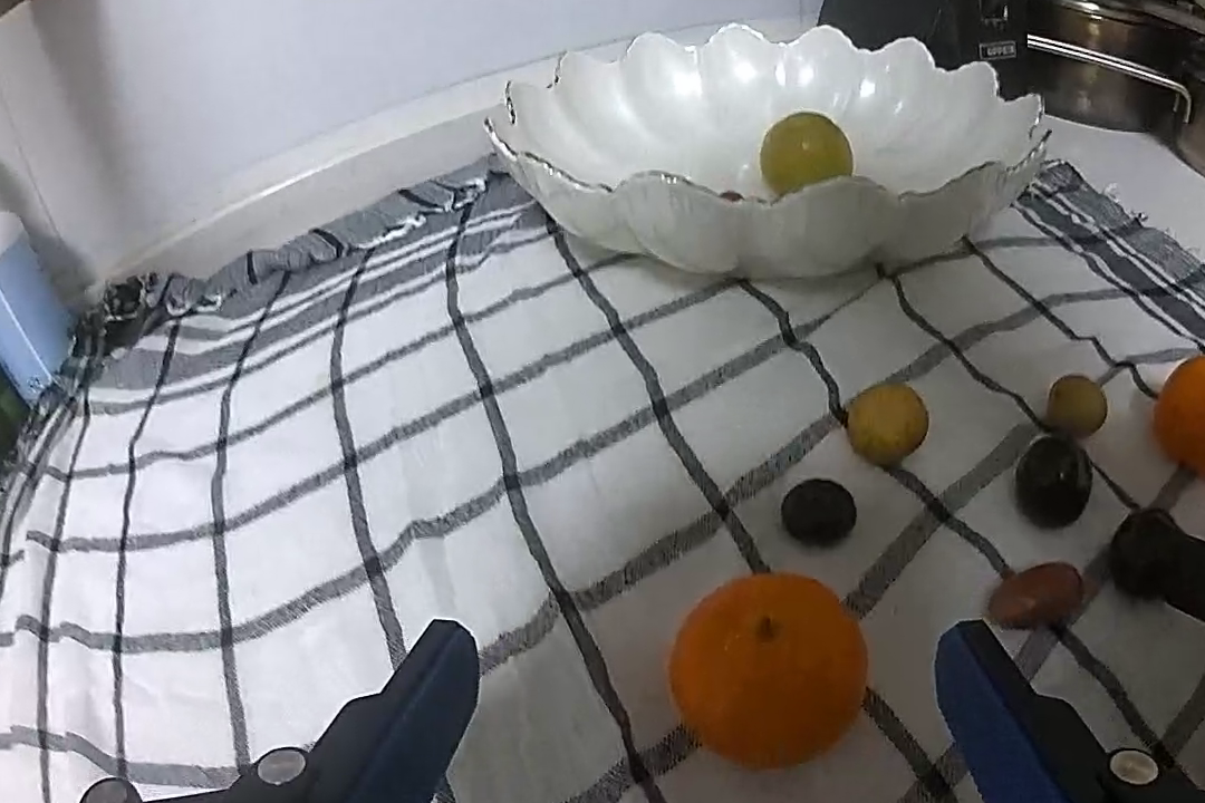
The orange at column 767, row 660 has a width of four centimetres.
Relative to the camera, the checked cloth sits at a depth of twenty-five centimetres.
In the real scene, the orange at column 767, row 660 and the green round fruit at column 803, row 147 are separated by twenty-six centimetres, point to point.
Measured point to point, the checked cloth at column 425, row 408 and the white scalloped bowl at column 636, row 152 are twenty-two centimetres apart.
